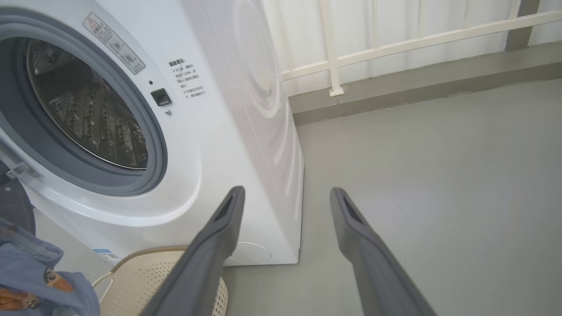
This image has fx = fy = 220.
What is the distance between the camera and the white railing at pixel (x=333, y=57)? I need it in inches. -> 39.5
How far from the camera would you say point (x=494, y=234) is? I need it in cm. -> 44.3
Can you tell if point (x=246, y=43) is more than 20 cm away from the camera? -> yep
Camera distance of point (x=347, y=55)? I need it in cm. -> 103.2
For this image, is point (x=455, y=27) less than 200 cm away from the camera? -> yep
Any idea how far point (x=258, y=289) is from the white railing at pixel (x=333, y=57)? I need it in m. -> 0.968
